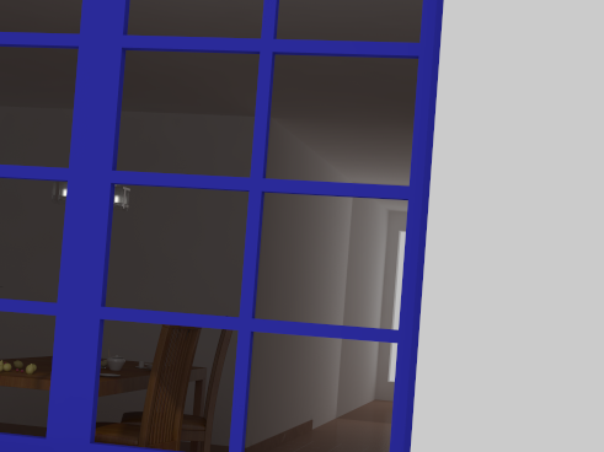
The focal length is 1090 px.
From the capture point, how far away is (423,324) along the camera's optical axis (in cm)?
243

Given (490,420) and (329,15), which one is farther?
(329,15)

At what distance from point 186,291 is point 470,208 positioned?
5707mm

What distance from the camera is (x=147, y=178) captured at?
8.80 feet

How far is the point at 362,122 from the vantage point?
787 cm

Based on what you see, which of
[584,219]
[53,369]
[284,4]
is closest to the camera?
[584,219]

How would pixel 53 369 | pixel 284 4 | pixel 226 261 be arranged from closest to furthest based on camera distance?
pixel 53 369 → pixel 284 4 → pixel 226 261

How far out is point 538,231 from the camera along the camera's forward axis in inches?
94.2

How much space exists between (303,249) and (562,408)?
698 centimetres

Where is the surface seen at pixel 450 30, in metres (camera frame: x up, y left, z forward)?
(0.44, -0.33, 2.47)

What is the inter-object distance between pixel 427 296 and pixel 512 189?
0.99 ft

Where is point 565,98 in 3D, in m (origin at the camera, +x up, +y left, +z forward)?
(0.28, -0.58, 2.41)

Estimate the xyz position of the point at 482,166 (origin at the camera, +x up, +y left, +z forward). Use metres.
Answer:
(0.13, -0.40, 2.43)

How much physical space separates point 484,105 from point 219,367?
3.54 m

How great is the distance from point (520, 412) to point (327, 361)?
8438mm

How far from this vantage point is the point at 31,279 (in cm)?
823

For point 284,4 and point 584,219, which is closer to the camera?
point 584,219

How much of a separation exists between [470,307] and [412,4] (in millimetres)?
2671

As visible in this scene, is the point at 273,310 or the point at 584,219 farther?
the point at 273,310

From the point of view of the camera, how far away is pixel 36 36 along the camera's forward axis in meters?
2.78

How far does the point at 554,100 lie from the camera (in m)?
2.41

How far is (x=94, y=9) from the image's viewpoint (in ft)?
9.02

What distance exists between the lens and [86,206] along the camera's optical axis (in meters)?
2.71
